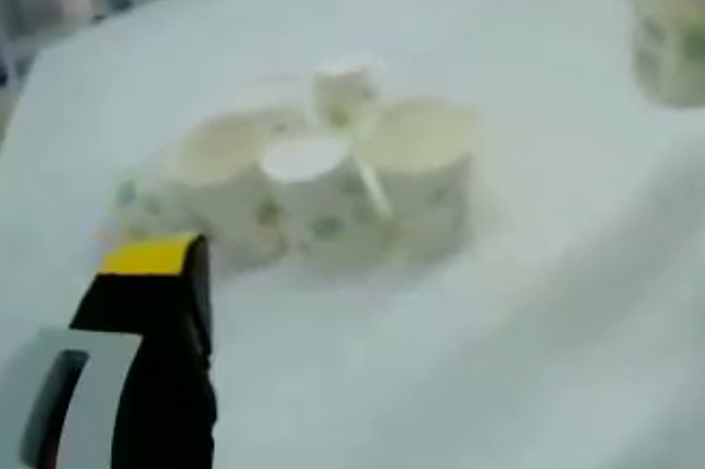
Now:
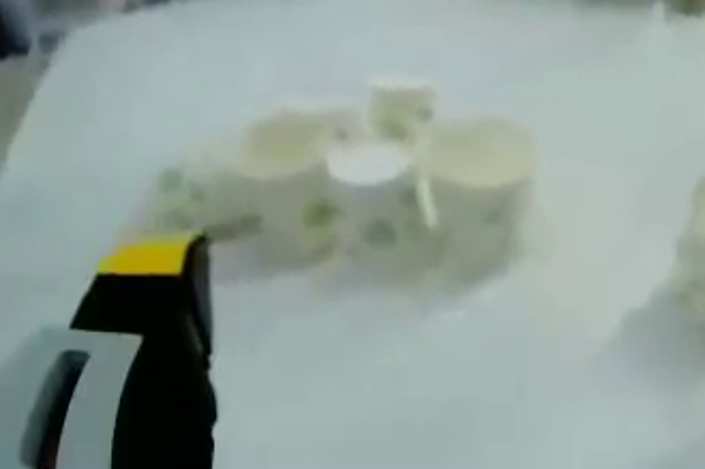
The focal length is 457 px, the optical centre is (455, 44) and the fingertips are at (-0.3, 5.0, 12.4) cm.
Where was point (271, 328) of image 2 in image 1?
[233, 330]
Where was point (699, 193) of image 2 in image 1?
[660, 154]
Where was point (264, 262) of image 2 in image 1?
[224, 264]
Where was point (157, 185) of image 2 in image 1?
[116, 198]
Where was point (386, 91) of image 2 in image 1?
[328, 76]
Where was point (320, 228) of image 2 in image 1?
[270, 226]
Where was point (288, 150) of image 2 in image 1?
[229, 152]
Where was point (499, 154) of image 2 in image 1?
[435, 135]
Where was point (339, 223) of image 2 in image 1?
[285, 221]
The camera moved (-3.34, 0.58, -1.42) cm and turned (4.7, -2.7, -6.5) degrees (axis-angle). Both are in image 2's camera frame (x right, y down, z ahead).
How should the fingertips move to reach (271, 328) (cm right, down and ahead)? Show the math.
Same point in image 1: (233, 330)
Lens distortion: too large to triangulate
Depth ≈ 22.0 cm
Right of the camera ≈ -11.1 cm
Down from the camera ≈ 17.1 cm
Offset = (right, down, depth) - fingertips = (-11.1, 17.1, 22.0) - (-0.3, 5.0, 12.4) = (-10.8, 12.1, 9.6) cm
If I closed now, would that point be between the fingertips? no
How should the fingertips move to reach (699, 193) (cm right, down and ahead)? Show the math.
Same point in image 1: (660, 154)
Lens distortion: too large to triangulate
Depth ≈ 22.1 cm
Right of the camera ≈ 13.8 cm
Down from the camera ≈ 8.4 cm
Offset = (right, down, depth) - fingertips = (13.8, 8.4, 22.1) - (-0.3, 5.0, 12.4) = (14.1, 3.4, 9.7) cm
If I closed now, would that point be between the fingertips? no
